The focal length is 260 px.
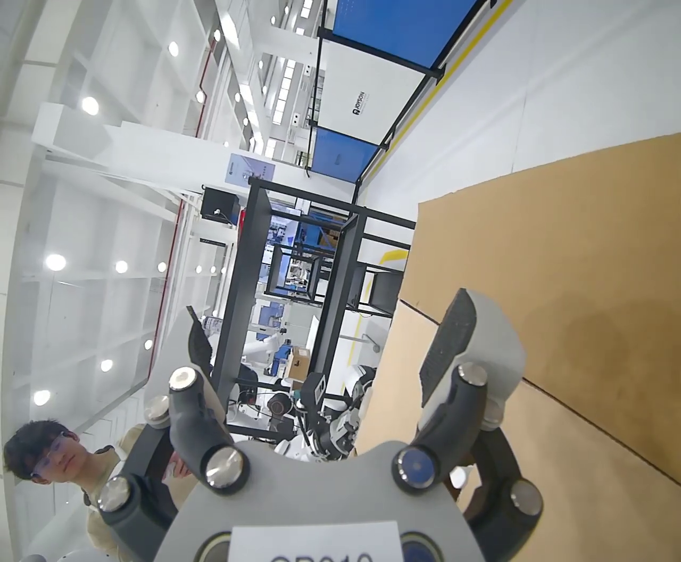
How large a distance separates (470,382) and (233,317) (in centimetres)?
75.7

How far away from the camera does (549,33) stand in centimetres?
107.7

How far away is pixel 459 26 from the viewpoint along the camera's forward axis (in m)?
1.834

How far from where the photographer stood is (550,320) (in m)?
0.121

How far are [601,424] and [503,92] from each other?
1957mm

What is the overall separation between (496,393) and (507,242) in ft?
0.386

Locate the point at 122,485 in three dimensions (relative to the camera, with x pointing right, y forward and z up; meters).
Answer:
(-0.053, 0.062, -0.052)

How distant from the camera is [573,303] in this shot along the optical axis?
0.366ft

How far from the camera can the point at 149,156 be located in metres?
3.131

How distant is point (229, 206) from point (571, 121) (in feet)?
11.137

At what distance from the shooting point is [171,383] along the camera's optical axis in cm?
7.7

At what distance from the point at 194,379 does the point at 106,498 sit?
3.4cm

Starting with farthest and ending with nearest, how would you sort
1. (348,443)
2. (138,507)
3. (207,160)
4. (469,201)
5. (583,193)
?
(207,160)
(348,443)
(469,201)
(583,193)
(138,507)

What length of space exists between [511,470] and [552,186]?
0.447ft

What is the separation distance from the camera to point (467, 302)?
0.295 ft

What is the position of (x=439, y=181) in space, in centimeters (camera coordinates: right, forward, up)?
(85.0, 196.3, 78.7)

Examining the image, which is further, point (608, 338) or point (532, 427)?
point (532, 427)

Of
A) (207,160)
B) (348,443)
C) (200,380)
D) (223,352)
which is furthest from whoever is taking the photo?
(207,160)

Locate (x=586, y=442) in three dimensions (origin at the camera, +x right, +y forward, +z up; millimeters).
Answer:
(106, 97, -65)

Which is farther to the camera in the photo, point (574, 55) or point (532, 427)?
point (574, 55)

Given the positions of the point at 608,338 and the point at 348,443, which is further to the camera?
the point at 348,443

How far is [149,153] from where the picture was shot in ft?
10.247

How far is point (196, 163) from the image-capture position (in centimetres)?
319.9
